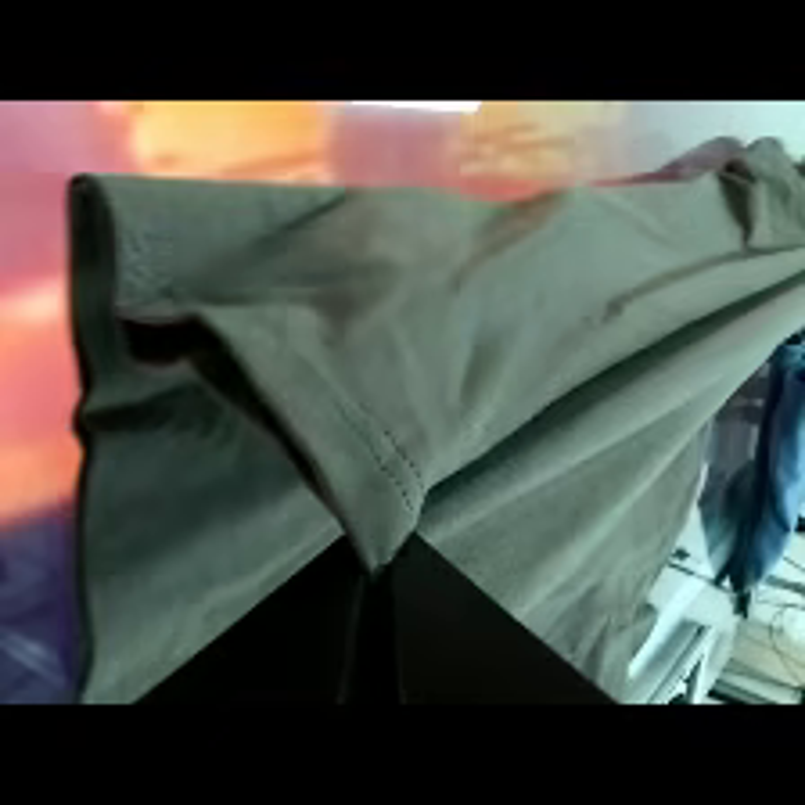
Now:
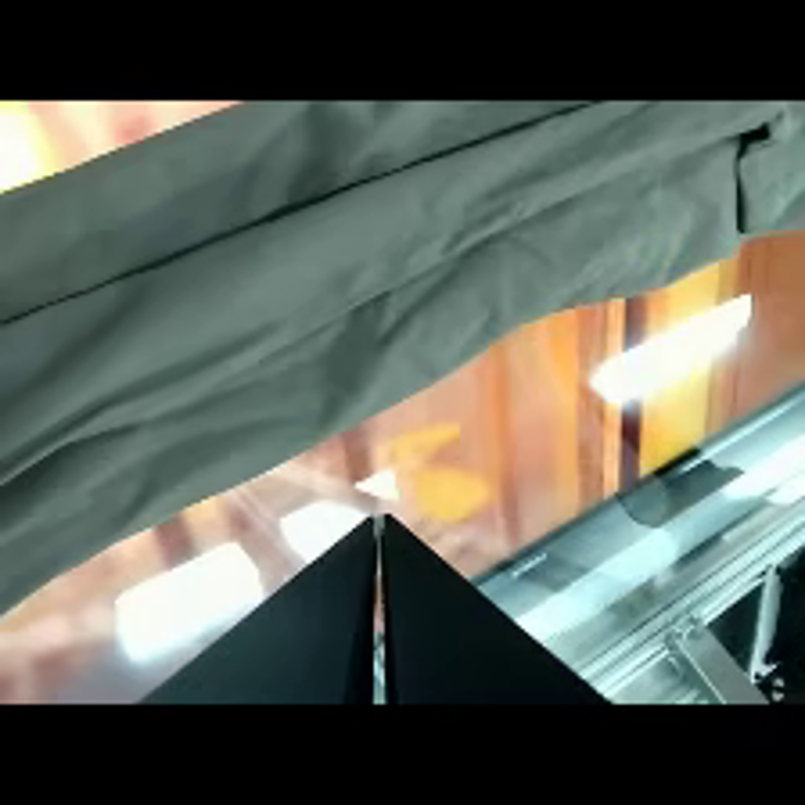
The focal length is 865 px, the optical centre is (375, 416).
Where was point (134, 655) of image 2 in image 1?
out of view
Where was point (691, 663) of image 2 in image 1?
out of view
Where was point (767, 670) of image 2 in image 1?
out of view
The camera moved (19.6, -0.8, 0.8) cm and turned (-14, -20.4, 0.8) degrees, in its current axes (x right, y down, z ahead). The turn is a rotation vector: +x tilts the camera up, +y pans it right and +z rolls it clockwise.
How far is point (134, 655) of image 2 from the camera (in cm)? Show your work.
In image 1: out of view, so can't triangulate
Depth ~ 39.2 cm
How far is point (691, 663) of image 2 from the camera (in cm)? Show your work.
In image 1: out of view, so can't triangulate
Depth ~ 61.0 cm
